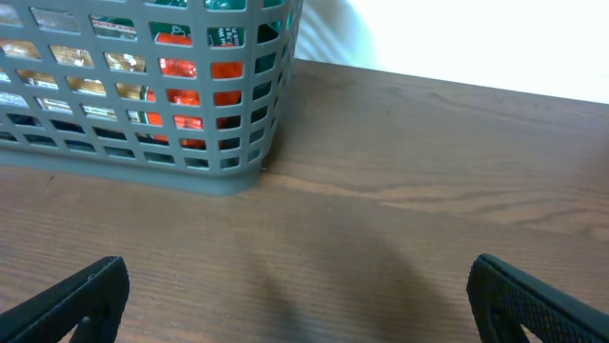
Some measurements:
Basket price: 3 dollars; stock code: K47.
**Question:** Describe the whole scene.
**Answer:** A grey plastic basket with a grid of openings stands on a brown wooden surface, with some red, green and pale items visible inside it. The dark tips of the gripper show at the lower left and lower right, and the background at the top right is bright white. The rest of the wooden surface in view is mostly clear.

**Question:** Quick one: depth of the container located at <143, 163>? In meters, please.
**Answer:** 0.288 m

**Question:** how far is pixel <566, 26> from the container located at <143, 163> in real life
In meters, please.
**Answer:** 0.663 m

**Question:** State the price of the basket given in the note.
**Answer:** The basket's price is 3 dollars.

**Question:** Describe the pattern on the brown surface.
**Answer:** Wood grain

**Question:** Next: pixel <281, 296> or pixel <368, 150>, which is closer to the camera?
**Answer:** pixel <281, 296>

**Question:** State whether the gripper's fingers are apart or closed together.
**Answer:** Apart

